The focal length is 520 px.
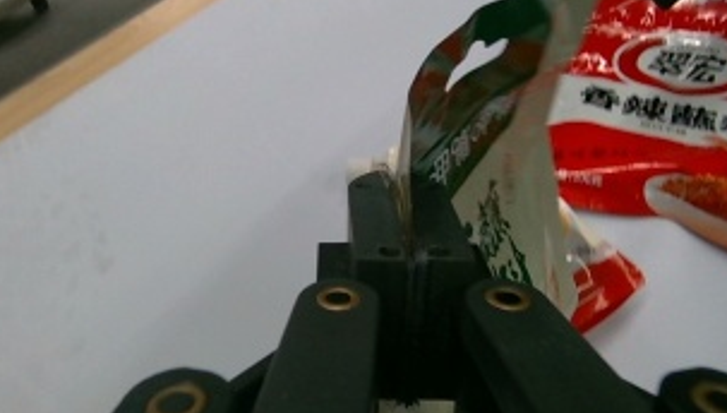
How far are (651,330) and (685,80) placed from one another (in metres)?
0.189

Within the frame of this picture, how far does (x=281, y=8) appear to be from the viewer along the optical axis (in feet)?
1.571

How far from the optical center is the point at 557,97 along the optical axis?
1.211 feet

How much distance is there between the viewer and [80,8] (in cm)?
165.7

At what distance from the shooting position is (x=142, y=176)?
0.375 meters

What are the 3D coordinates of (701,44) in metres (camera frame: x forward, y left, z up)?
(0.379, -0.243, 0.117)

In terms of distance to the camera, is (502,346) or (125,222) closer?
(502,346)

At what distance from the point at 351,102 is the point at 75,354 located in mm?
250

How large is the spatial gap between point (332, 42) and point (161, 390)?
1.364 feet

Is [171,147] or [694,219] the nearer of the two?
[694,219]

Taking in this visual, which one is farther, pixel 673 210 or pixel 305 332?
pixel 673 210

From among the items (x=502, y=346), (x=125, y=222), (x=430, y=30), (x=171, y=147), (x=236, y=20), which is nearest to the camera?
(x=502, y=346)

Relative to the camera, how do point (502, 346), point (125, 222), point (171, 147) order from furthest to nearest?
1. point (171, 147)
2. point (125, 222)
3. point (502, 346)

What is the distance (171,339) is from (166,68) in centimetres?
25.6

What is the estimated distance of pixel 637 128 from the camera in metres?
0.335

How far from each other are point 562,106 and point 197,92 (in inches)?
11.10

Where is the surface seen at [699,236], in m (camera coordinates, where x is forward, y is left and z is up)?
(0.303, -0.190, -0.017)

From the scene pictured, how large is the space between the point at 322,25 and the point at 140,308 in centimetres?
28.4

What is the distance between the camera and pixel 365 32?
0.444m

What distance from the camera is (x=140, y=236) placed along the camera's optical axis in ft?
1.128

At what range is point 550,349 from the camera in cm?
6.4

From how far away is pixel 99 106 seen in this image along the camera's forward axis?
427mm

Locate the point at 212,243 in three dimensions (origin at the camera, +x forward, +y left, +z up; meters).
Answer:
(0.335, 0.098, -0.024)
